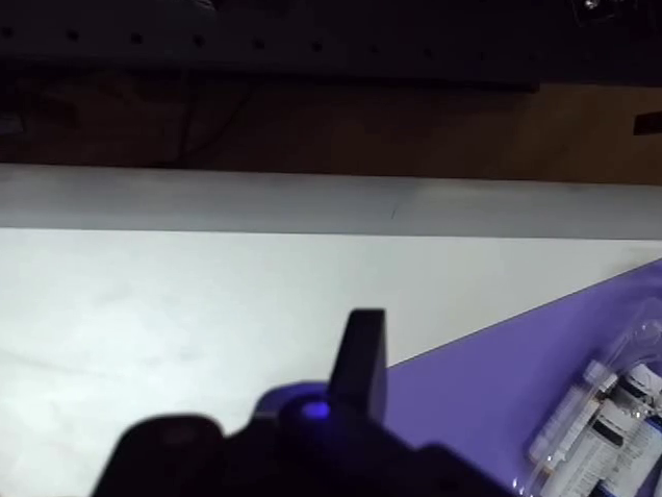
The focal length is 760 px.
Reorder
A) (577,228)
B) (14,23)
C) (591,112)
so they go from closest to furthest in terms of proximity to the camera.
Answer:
(14,23), (577,228), (591,112)

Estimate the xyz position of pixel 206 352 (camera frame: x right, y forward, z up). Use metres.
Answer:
(-0.071, 0.466, -0.061)

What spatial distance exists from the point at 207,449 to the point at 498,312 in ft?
1.242

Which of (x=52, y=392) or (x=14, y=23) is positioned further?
(x=52, y=392)

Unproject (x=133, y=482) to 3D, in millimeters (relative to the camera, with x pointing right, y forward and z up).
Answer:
(-24, 102, -30)

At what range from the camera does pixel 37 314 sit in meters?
0.460

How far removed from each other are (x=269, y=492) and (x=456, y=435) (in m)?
0.382

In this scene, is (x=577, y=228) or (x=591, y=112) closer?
(x=577, y=228)

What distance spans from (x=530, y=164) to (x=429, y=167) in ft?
0.597

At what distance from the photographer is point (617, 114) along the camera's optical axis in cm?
131.4

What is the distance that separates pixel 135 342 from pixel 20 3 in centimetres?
19.1

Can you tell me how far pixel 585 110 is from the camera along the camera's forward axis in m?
1.311

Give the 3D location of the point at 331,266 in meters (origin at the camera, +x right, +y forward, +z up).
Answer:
(0.001, 0.460, -0.011)

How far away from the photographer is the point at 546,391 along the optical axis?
47.4cm

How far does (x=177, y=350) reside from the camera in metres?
0.465

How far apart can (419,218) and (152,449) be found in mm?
362

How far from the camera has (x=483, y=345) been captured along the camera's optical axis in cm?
46.9

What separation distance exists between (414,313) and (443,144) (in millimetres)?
885

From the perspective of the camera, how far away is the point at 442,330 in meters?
0.468

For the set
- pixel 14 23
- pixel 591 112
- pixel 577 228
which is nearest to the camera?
pixel 14 23

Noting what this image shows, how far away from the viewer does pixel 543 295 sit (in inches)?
18.32

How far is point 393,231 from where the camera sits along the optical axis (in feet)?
1.501
